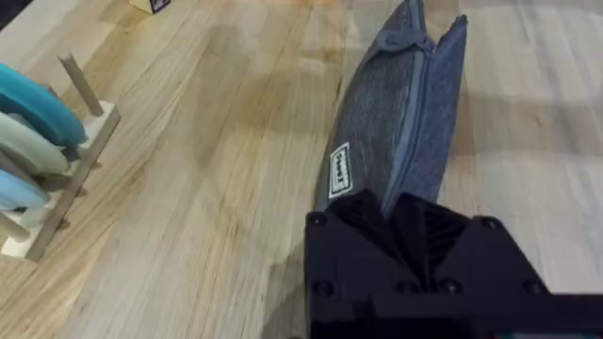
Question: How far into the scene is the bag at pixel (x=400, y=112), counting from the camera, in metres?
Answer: The camera is 0.212m from the bag at pixel (x=400, y=112).

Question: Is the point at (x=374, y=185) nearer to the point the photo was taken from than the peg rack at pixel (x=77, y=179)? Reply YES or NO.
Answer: YES

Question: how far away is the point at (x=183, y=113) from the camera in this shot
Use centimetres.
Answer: I'd estimate 29.4cm.

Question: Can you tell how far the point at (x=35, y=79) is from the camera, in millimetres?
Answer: 291mm, roughly.

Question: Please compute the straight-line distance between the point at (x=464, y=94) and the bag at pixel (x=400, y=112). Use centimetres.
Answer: Around 18.9cm.

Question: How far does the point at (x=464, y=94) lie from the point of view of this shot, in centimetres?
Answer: It's 35.8cm away.

